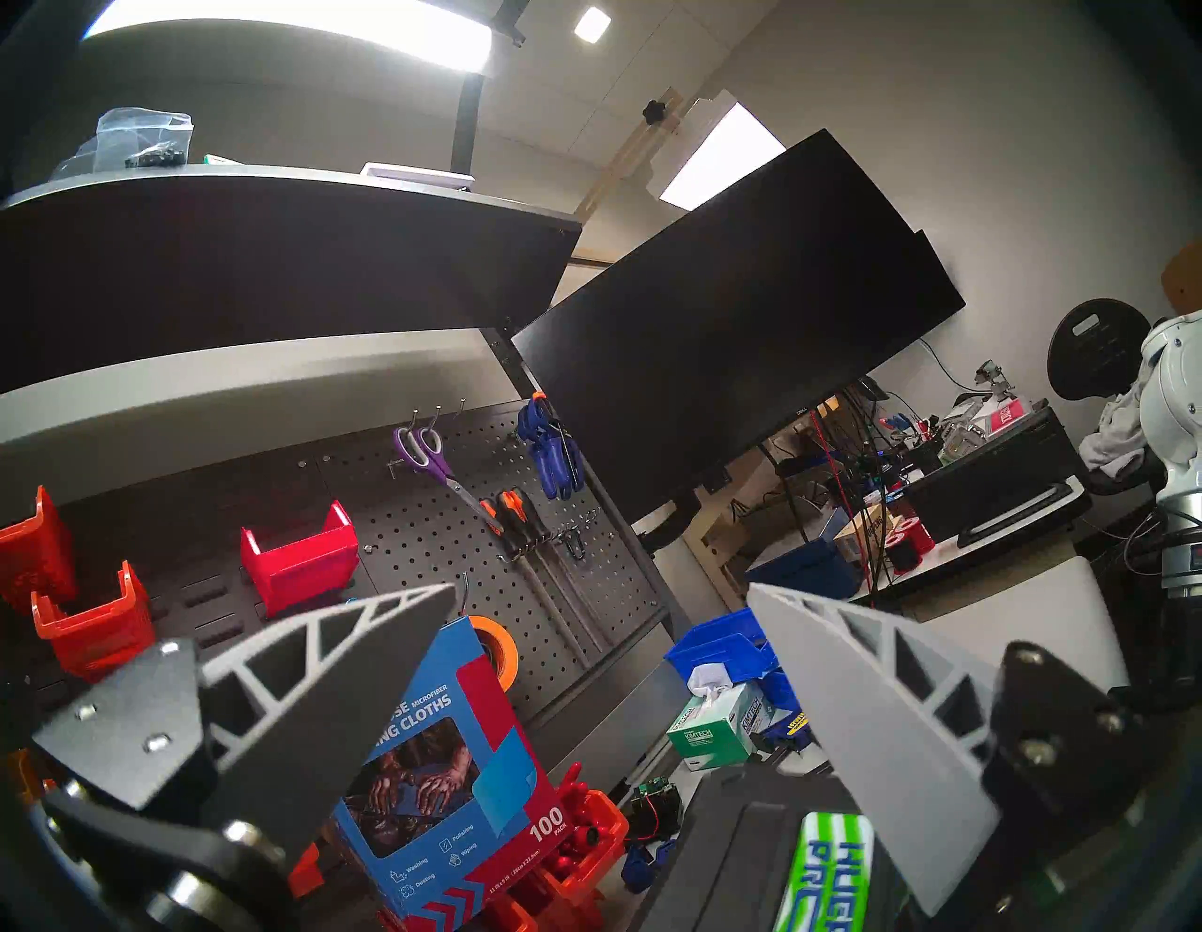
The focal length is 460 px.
Check the length of the dark monitor at (735,339). Measure in centimetres. Format: JSON -> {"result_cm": 60.3}
narrower than 80cm, the dark monitor at (735,339)? Format: JSON -> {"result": true}
